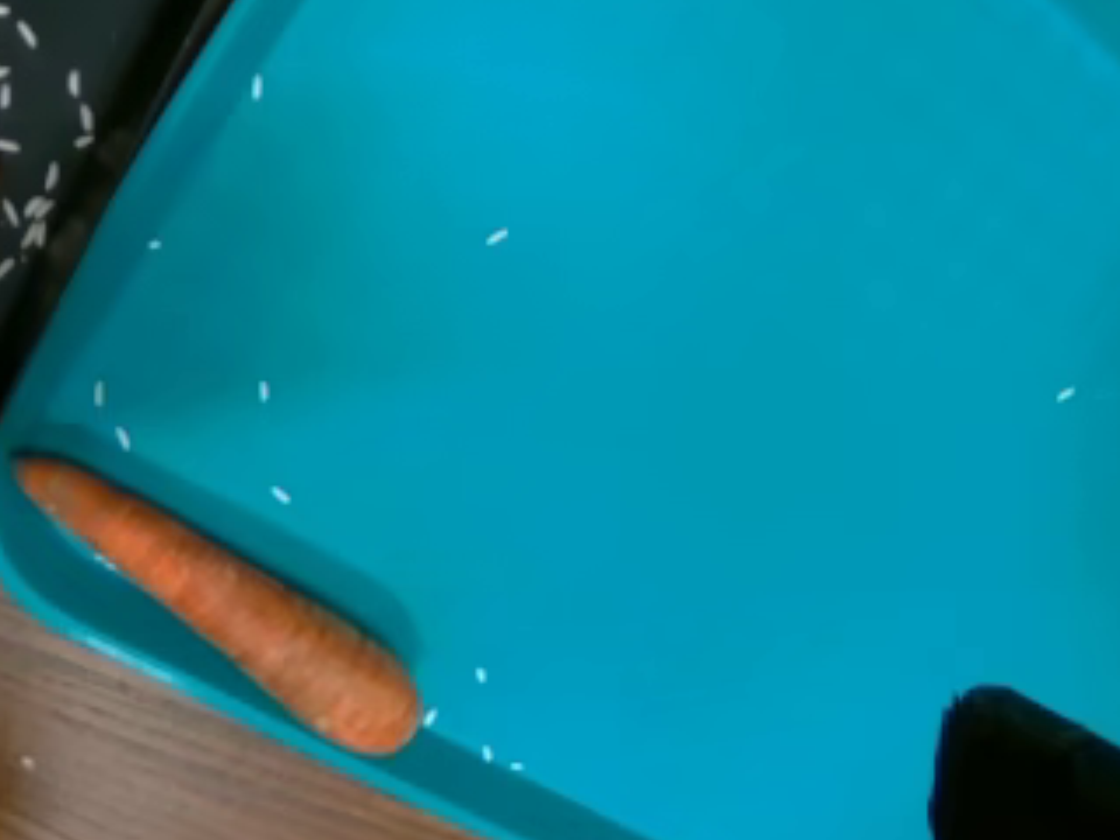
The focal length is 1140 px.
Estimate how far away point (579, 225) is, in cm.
30.2
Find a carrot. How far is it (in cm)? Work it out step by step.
Location: (292, 642)
Edges: (27, 460), (412, 734)
Span in the image = √((412 − 27)² + (734 − 460)²) = 473 px
Real span ≈ 12.4 cm
Depth = focal length × real span ÷ span in the image = 1140 × 12.4 ÷ 473 = 29.9 cm
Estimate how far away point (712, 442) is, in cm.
32.6
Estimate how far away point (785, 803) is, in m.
0.364
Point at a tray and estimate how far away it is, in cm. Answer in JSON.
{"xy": [740, 302], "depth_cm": 31.6}
